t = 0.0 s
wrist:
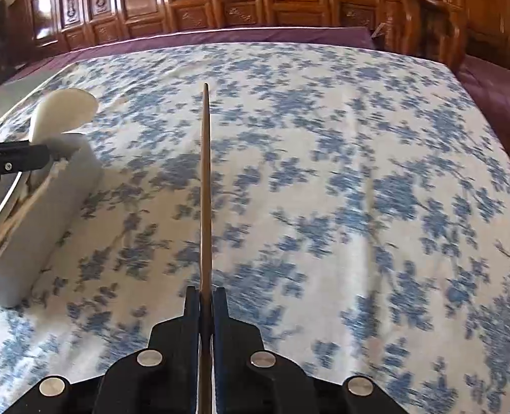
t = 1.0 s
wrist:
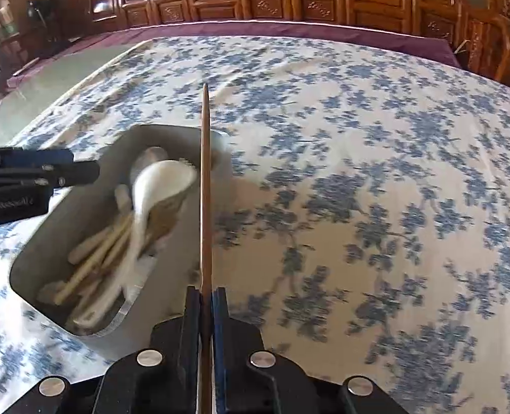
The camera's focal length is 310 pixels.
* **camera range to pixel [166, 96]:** 45.7 centimetres
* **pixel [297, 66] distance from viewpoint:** 49.1 centimetres
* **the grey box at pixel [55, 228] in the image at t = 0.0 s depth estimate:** 26.3 centimetres
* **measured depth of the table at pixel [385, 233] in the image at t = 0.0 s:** 25.8 centimetres
